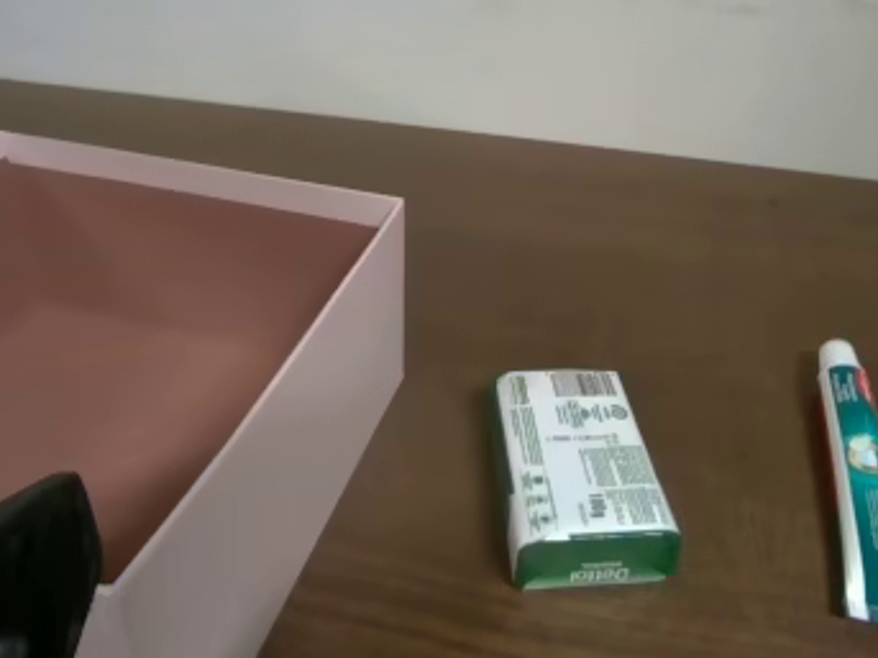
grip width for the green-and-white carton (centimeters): 5.4
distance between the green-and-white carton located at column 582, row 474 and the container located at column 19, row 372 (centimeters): 25.3
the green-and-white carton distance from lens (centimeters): 29.7
